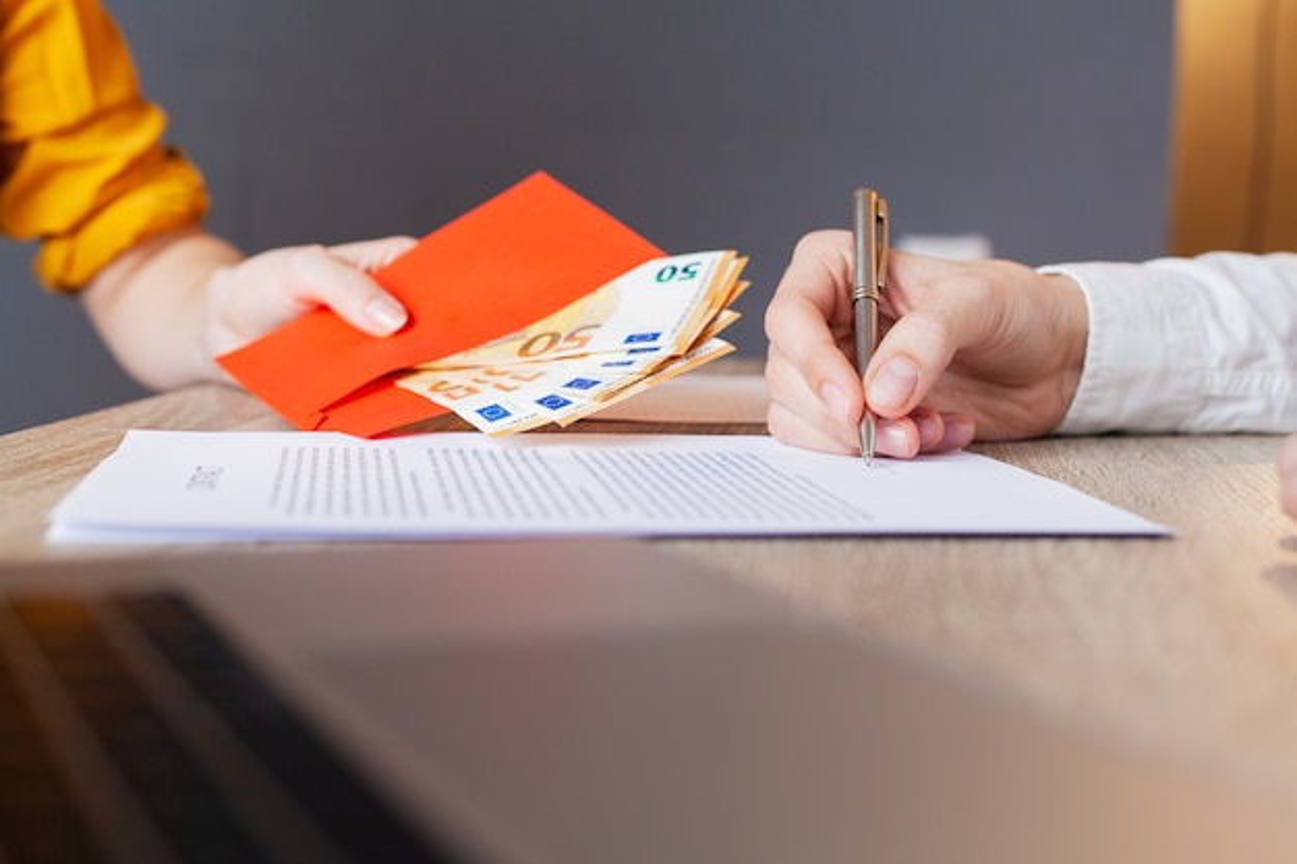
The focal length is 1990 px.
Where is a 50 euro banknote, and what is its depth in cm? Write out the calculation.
Location: (593, 347)
Endpoints: (431, 400), (746, 284)
Apparent span = sqrt((746 - 431)**2 + (400 - 284)**2) = 336 px
Actual span ~ 11.2 cm
Distance = focal length * actual span / apparent span = 1990 * 11.2 / 336 = 66.3 cm
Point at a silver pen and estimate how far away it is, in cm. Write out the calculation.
Location: (867, 291)
Endpoints: (867, 463), (869, 189)
Apparent span = sqrt((869 - 867)**2 + (463 - 189)**2) = 274 px
Actual span ~ 8.8 cm
Distance = focal length * actual span / apparent span = 1990 * 8.8 / 274 = 63.9 cm
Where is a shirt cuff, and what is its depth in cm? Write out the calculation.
Location: (1136, 351)
Endpoints: (1130, 264), (1138, 429)
Apparent span = sqrt((1138 - 1130)**2 + (429 - 264)**2) = 165 px
Actual span ~ 5.7 cm
Distance = focal length * actual span / apparent span = 1990 * 5.7 / 165 = 68.7 cm
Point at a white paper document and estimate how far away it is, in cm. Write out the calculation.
Location: (545, 490)
Endpoints: (73, 490), (1159, 531)
Apparent span = sqrt((1159 - 73)**2 + (531 - 490)**2) = 1087 px
Actual span ~ 28.4 cm
Distance = focal length * actual span / apparent span = 1990 * 28.4 / 1087 = 52.0 cm
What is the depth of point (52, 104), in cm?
93.5
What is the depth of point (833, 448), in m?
0.599
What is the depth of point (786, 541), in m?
0.480
